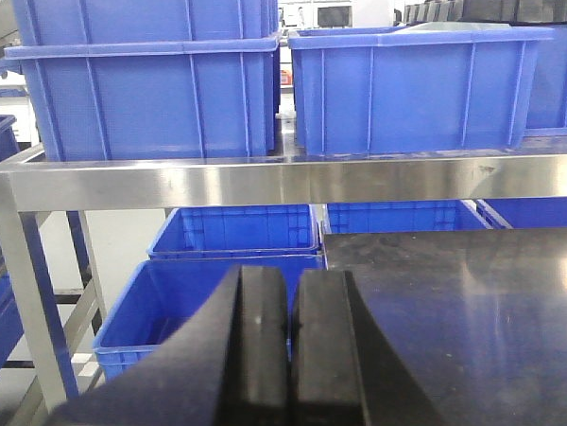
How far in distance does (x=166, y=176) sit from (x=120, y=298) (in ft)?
1.46

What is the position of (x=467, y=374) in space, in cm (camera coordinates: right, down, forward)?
(15.1, 13.3, 39.3)

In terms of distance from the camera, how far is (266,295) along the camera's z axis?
0.348ft

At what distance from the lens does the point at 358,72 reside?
638 mm

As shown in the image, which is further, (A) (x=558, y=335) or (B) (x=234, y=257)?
(B) (x=234, y=257)

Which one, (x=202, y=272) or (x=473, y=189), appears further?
(x=202, y=272)

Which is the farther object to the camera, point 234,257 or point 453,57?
point 234,257

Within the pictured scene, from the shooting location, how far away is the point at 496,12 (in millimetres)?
710

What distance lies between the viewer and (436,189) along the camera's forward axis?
62.7 centimetres

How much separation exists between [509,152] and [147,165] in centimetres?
49.0

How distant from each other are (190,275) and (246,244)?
359 mm

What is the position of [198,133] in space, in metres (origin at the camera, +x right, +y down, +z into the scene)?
(-0.121, -0.115, 0.662)

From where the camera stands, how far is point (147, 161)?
0.66 metres

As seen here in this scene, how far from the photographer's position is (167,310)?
1156 mm

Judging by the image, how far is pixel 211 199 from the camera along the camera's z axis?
0.63 metres

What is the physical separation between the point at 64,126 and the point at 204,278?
562 millimetres

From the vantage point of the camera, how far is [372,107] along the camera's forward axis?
0.66m

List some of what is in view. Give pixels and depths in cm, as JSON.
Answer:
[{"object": "shelf rail", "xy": [271, 180], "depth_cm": 62.5}, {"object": "dark steel tabletop", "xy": [477, 311], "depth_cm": 47.0}]
